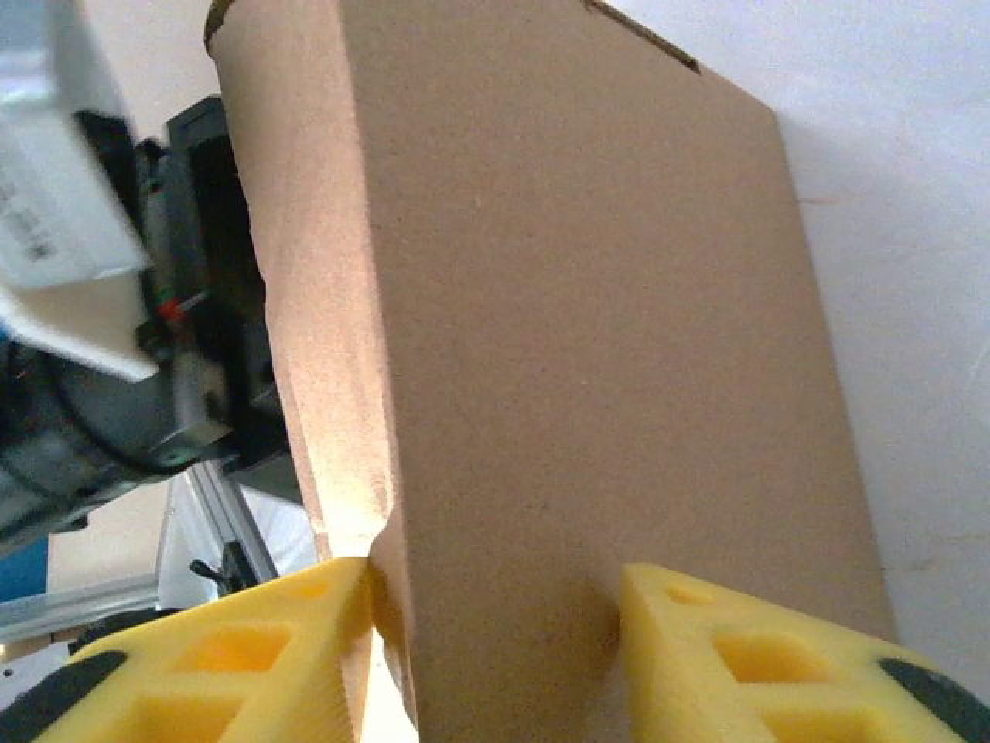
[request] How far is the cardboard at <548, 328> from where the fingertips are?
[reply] about 4.2cm
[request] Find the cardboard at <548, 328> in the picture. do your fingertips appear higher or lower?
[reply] lower
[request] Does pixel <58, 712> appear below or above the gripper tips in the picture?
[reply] below
